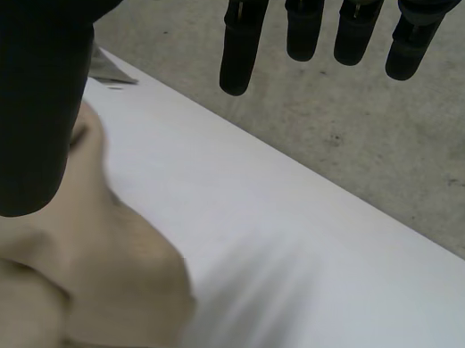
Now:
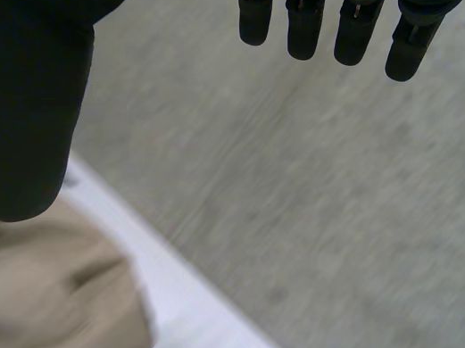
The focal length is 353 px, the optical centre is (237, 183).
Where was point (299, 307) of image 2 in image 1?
[356, 147]
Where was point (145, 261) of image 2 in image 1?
[213, 133]
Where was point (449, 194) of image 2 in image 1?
out of view
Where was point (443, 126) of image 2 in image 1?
out of view
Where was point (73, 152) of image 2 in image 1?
[125, 59]
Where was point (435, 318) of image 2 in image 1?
out of view
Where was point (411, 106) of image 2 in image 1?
out of view
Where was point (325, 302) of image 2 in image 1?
[380, 136]
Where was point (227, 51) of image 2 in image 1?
out of view
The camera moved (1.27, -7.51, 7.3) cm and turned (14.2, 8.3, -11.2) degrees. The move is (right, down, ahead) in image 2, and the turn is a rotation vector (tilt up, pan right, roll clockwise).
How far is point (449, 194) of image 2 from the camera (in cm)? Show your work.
In image 1: out of view, so can't triangulate
Depth ≈ 50.0 cm
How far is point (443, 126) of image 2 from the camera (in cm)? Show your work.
In image 1: out of view, so can't triangulate
Depth ≈ 50.5 cm
